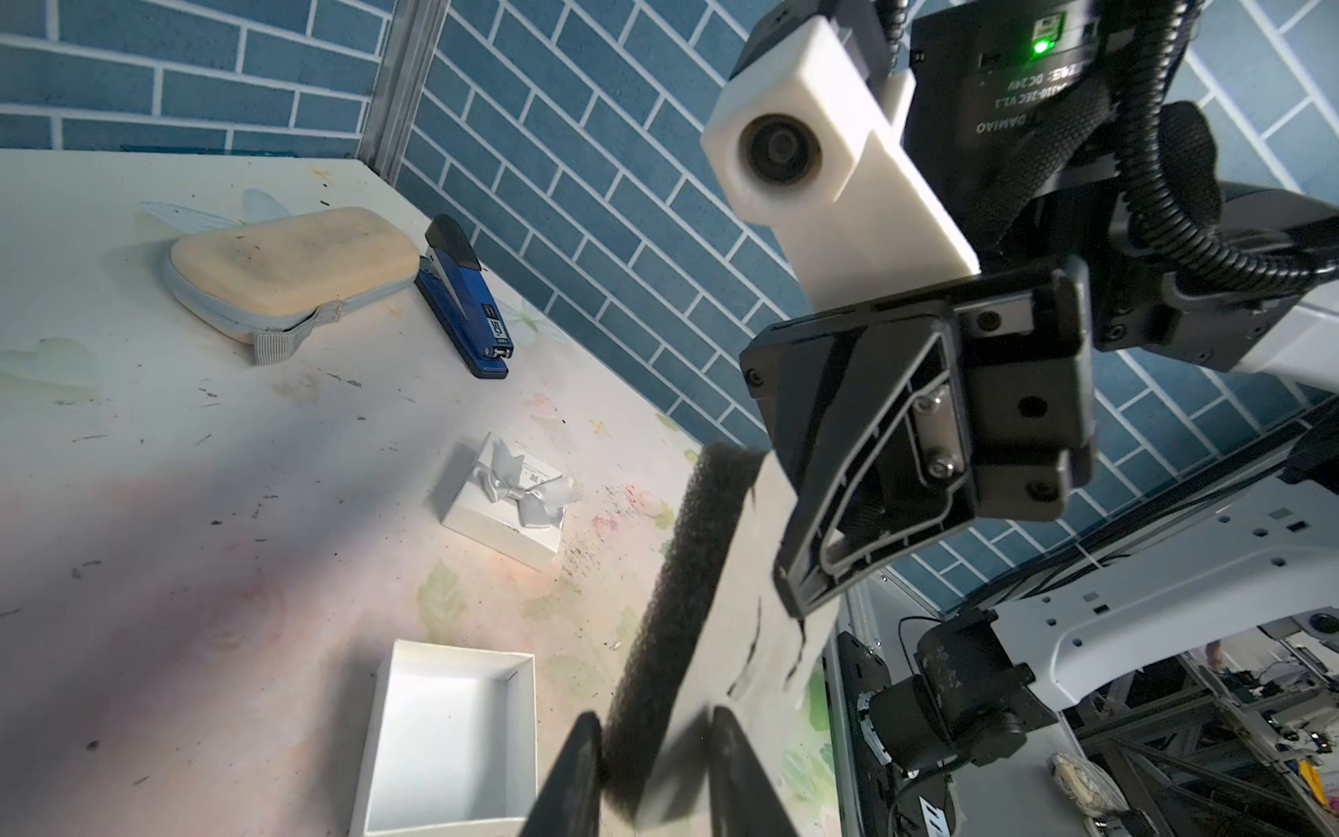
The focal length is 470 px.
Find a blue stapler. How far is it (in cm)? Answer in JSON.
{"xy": [448, 280], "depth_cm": 43.3}
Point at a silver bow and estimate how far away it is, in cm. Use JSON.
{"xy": [541, 501], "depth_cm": 33.8}
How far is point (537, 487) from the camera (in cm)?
34.4
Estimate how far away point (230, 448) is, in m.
0.26
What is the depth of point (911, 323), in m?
0.13
